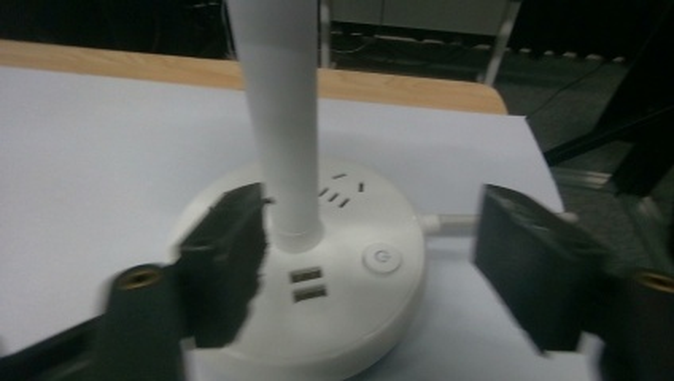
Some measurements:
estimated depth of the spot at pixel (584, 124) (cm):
149.0
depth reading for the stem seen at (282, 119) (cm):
10.8
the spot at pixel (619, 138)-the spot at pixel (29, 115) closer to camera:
spot at pixel (29, 115)
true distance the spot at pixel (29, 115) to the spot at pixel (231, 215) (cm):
30.0
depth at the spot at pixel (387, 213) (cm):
17.0
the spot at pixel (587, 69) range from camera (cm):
189.2
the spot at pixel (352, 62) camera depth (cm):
178.7
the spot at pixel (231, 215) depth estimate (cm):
8.3
